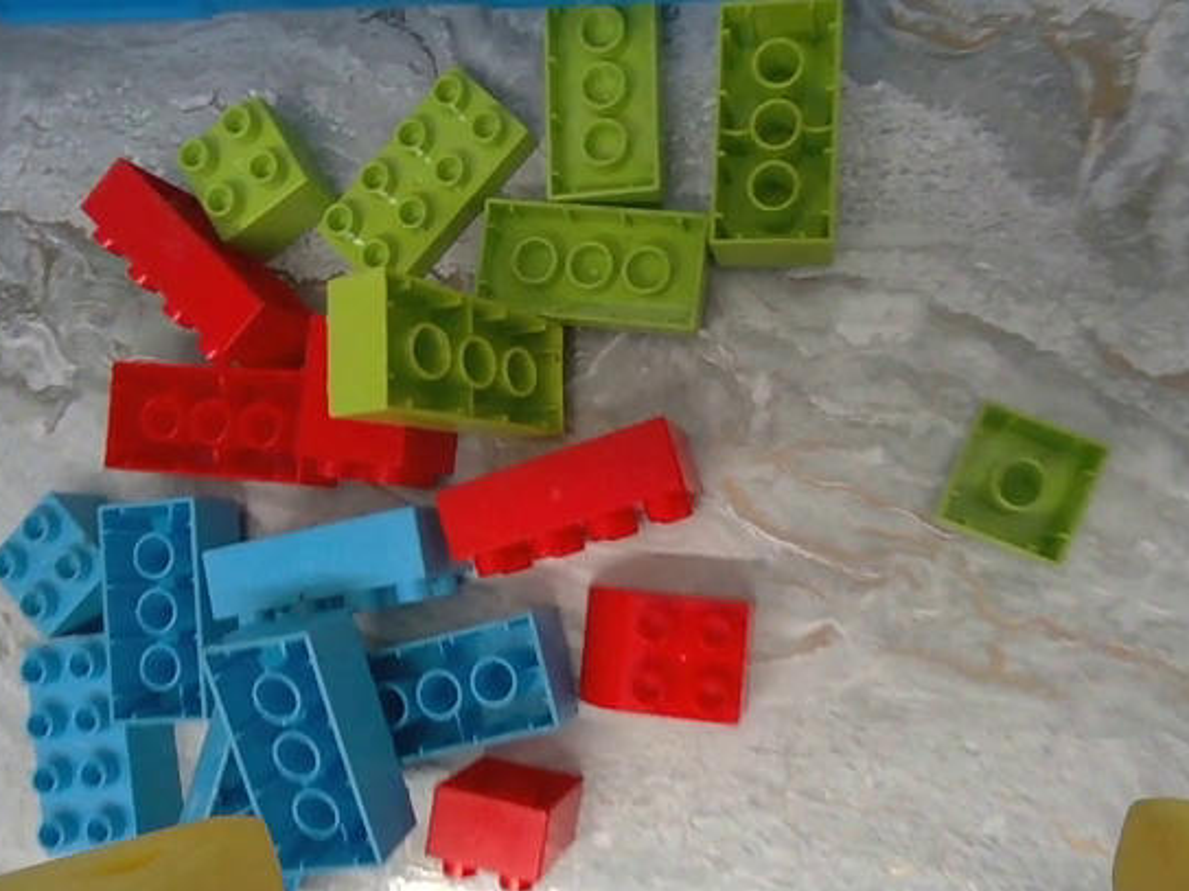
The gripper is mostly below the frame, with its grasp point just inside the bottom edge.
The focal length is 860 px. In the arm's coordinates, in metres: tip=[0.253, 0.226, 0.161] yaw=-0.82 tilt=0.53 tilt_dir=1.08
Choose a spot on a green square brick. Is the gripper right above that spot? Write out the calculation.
Green square brick: pixel (1023, 480)
Going straight down, the gripper lands at: (796, 685)
Offset right in the image ≈ 0.058 m
Offset up in the image ≈ 0.052 m
Image right, in the arm's axes = (cos(yaw), sin(yaw)) = (cos(-0.82), sin(-0.82)) = (0.682, -0.731)
Image up, in the arm's axes = (-sin(yaw), cos(yaw)) = (0.731, 0.682)
Move = offset right × image right + offset up × image up = 0.058 × (0.682, -0.731) + 0.052 × (0.731, 0.682) = (0.078, -0.007) m
Target = tip + move = (0.253, 0.226) + (0.078, -0.007) = (0.331, 0.219) m
Distance to move = √(0.078² + (-0.007)²) = 0.078 m
Lined up (within 0.02 m)? 0.078 ≥ 0.02, so no
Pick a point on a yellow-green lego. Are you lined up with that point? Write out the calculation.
Yellow-green lego: pixel (454, 152)
Going straight down, the gripper lands at: (796, 685)
Offset right in the image ≈ -0.092 m
Offset up in the image ≈ 0.153 m
Image right, in the arm's axes = (cos(yaw), sin(yaw)) = (cos(-0.82), sin(-0.82)) = (0.682, -0.731)
Image up, in the arm's axes = (-sin(yaw), cos(yaw)) = (0.731, 0.682)
Move = offset right × image right + offset up × image up = -0.092 × (0.682, -0.731) + 0.153 × (0.731, 0.682) = (0.049, 0.172) m
Target = tip + move = (0.253, 0.226) + (0.049, 0.172) = (0.302, 0.398) m
Distance to move = √(0.049² + 0.172²) = 0.179 m
Lined up (within 0.02 m)? 0.179 ≥ 0.02, so no
